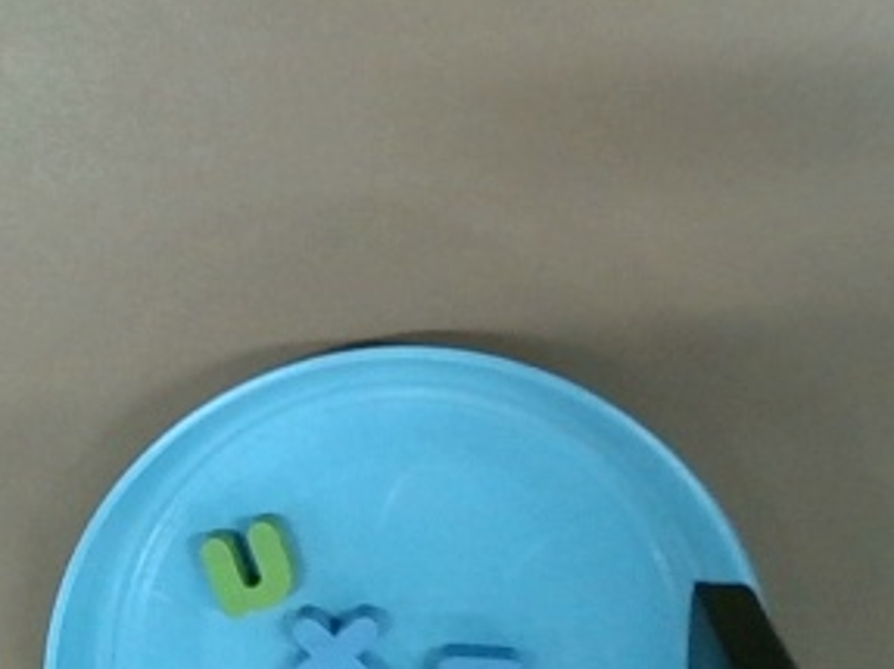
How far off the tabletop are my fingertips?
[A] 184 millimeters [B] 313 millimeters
[A] 184 millimeters
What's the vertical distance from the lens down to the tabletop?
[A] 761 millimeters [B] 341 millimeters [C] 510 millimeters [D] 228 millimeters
[B] 341 millimeters
